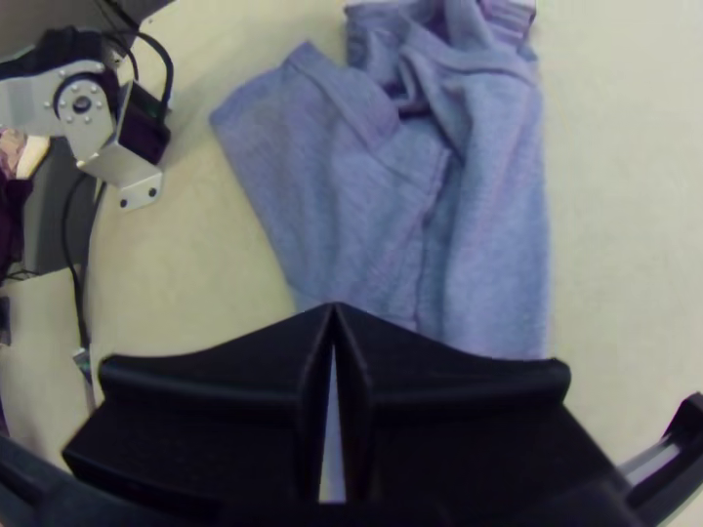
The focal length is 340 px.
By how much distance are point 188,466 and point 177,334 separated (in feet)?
0.685

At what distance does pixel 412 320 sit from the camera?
0.144 metres

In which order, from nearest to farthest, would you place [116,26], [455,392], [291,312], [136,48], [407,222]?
[455,392] → [407,222] → [291,312] → [136,48] → [116,26]

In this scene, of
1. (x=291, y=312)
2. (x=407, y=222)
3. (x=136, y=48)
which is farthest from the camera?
(x=136, y=48)

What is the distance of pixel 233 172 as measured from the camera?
0.219 metres

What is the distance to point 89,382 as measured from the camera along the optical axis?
232 mm

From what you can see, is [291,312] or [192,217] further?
[192,217]

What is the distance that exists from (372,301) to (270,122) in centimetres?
12.7

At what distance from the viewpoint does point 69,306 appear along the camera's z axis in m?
0.254

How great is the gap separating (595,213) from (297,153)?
0.580 ft

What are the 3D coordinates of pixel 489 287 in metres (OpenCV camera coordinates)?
(0.062, 0.012, 0.142)

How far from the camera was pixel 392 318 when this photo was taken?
14.5 cm

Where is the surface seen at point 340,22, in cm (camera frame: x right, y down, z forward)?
(-0.7, -19.3, 22.0)

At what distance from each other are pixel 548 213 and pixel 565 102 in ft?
0.269

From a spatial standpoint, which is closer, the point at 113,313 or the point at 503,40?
the point at 503,40

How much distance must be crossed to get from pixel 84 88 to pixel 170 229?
0.124 meters

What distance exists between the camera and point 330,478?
0.167 metres

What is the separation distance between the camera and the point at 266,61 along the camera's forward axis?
0.757 ft

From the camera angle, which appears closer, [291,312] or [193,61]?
[291,312]

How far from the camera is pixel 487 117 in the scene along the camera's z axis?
139 millimetres

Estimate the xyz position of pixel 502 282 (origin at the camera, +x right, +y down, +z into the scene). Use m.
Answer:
(0.069, 0.010, 0.143)

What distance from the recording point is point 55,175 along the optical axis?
305 mm

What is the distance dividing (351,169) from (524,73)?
0.112 meters
